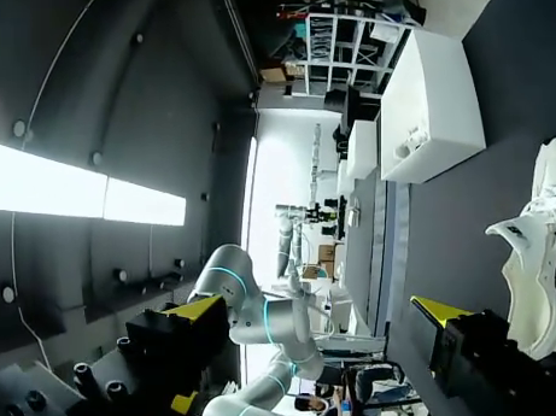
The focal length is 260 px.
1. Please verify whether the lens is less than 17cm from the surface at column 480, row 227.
no
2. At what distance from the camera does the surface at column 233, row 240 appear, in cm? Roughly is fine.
about 502cm
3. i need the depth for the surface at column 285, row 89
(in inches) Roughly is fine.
about 199in
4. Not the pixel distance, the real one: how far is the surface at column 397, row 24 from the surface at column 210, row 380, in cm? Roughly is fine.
about 732cm
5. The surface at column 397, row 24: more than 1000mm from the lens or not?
yes
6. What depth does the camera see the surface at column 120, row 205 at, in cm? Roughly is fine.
about 159cm
